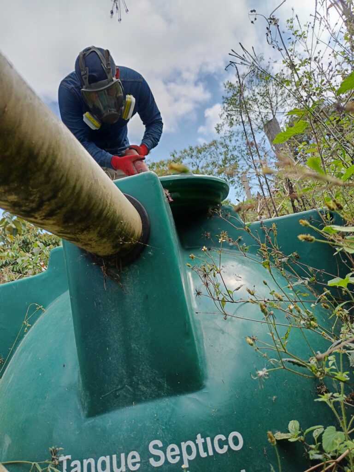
teleop here, will the respirator face shield lens fit between the pads at 0.4 metres open? Write 1 for yes and 0 for no.

1

I want to know how far the respirator face shield lens is from the camera. (in m)

2.82 metres

Confirm or deny: the red glove at pixel [130, 163] is wider than 0.06 metres. Write 1 for yes and 0 for no.

1

How far is the red glove at pixel [130, 163] from me, looking through this camera? (in m)

2.72 metres

